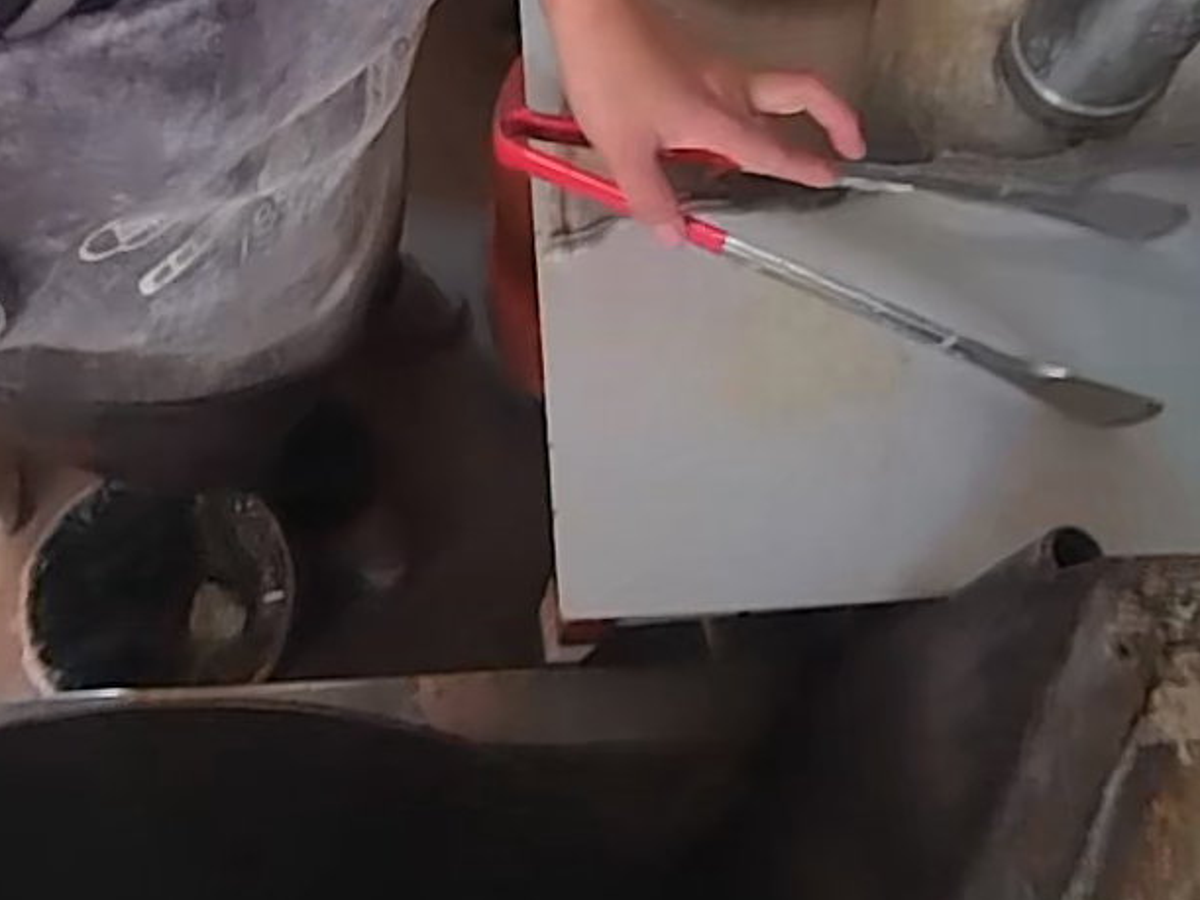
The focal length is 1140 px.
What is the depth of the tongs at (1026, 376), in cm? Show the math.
Edges: (493, 125), (1153, 420)
Real size ≈ 34.5 cm
Apparent size = √((1153 - 493)² + (420 - 125)²) = 723 px
Distance from the camera = focal length · real size / apparent size = 1140 · 34.5 / 723 = 54.4 cm
